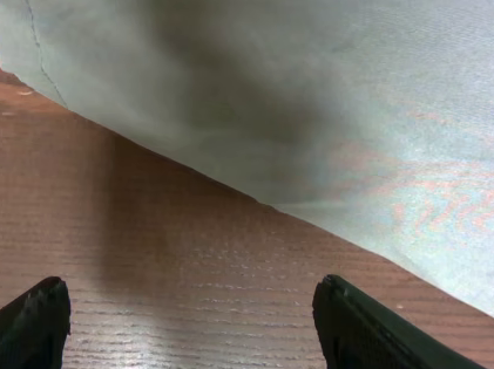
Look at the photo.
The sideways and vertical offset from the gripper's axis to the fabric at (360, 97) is 7.8 centimetres right and 2.2 centimetres up.
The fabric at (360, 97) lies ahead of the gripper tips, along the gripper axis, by 10.0 centimetres.
